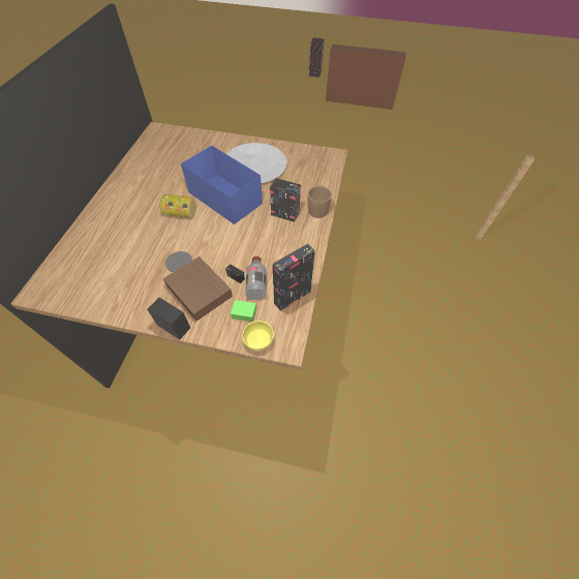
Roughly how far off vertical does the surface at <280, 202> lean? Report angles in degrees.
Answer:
About 0°
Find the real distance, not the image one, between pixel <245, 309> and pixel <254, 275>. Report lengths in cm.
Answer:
About 11.0 centimeters
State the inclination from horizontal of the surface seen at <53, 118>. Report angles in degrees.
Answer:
About 90°
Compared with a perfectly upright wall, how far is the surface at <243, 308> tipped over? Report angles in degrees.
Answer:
About 90°
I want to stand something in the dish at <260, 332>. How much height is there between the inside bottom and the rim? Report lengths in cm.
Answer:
About 3.1 centimeters
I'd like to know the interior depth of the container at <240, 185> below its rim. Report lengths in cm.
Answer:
About 13.1 centimeters
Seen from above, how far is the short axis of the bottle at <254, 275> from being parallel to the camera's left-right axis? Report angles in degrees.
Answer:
About 3°
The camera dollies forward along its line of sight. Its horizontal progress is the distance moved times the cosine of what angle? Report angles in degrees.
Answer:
About 56°
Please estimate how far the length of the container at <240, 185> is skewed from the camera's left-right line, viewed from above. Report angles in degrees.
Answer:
About 42°
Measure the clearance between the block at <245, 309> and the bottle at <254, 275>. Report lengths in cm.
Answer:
About 2.2 centimeters
